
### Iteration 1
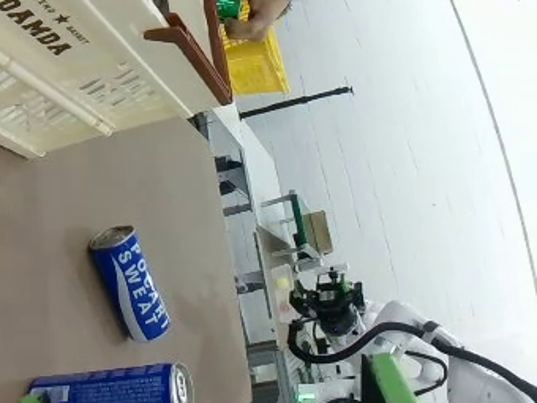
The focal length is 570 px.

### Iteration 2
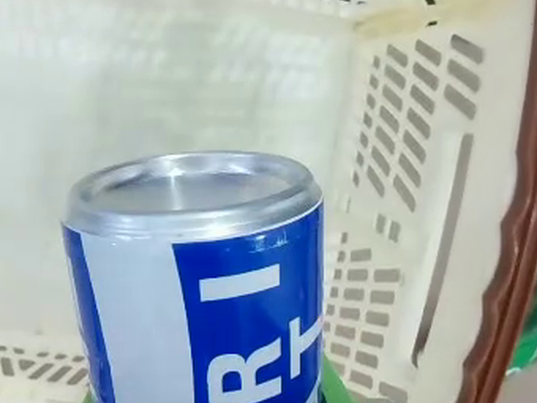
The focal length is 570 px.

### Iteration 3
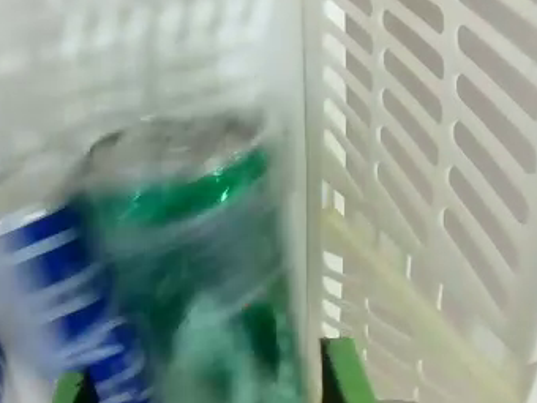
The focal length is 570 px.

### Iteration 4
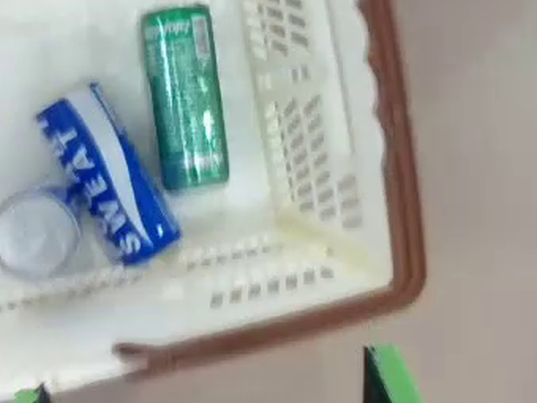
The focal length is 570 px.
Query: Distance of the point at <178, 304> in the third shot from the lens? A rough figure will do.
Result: 0.2 metres
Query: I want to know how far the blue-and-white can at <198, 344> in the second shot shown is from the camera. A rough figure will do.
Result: 0.1 metres
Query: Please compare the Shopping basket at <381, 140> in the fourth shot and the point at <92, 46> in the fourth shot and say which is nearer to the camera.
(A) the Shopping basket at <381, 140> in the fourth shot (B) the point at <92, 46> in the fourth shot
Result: (A) the Shopping basket at <381, 140> in the fourth shot
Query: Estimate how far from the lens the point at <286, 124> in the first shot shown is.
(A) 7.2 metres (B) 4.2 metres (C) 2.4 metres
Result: (B) 4.2 metres
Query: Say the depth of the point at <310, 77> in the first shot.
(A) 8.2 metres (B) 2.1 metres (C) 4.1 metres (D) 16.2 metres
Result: (C) 4.1 metres
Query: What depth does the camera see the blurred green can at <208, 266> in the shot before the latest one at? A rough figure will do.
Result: 0.2 metres
